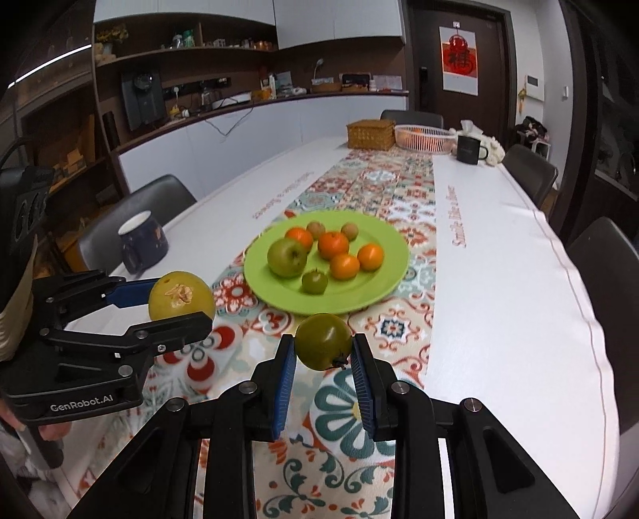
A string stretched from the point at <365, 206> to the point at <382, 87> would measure 1851 mm.
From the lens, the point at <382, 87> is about 1563 mm away.
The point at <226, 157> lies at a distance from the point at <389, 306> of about 1318 mm.
